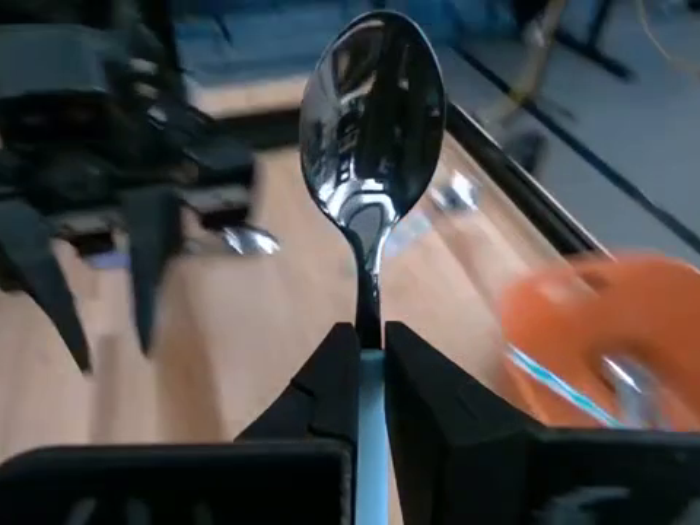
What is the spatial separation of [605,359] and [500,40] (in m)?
3.228

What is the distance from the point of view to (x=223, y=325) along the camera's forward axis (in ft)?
1.222

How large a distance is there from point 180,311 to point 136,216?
0.175 m

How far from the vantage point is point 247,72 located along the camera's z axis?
258.7cm

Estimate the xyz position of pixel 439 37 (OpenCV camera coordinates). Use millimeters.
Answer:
(581, -1472, 3115)

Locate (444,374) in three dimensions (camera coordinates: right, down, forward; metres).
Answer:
(0.015, 0.018, 0.079)

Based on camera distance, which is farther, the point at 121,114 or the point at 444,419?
the point at 121,114

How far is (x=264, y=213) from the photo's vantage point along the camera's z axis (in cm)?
47.2

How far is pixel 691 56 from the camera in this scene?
2.967 meters

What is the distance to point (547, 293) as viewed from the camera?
1.079ft

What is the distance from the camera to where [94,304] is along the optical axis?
0.382 metres

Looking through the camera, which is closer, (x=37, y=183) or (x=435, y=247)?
(x=37, y=183)

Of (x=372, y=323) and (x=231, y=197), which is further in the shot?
(x=231, y=197)

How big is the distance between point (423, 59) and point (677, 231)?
209.4 cm

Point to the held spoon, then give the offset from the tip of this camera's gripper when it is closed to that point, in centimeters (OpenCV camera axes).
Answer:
(372, 101), offset (0.1, -5.7, 0.4)

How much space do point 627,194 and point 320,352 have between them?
222.2 cm

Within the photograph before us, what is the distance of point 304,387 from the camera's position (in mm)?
72

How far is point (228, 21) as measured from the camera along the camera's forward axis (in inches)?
120.56
